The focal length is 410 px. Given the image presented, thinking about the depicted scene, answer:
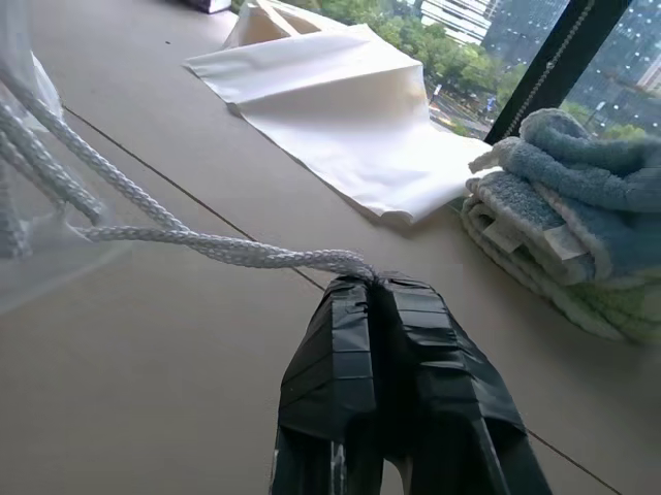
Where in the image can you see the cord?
(185,238)

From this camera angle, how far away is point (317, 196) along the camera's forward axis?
275 millimetres

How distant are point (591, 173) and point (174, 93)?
0.996ft

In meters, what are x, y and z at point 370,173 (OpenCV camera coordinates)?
(0.035, -0.061, 0.319)

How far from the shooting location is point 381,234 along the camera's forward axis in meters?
0.27

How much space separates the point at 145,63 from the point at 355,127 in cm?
19.4

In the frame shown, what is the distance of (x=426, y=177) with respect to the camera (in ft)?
1.11

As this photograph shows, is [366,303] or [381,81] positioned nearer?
[366,303]

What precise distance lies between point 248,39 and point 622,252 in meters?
0.41

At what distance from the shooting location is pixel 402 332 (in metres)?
0.07

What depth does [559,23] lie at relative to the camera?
20.11 inches

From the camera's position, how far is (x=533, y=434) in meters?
0.17

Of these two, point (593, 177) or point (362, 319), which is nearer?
point (362, 319)

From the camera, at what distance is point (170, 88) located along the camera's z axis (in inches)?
12.72

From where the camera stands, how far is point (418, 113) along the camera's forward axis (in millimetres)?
442

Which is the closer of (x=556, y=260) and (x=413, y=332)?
(x=413, y=332)

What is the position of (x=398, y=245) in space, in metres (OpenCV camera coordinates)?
(0.047, -0.003, 0.262)

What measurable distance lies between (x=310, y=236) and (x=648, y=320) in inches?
8.43
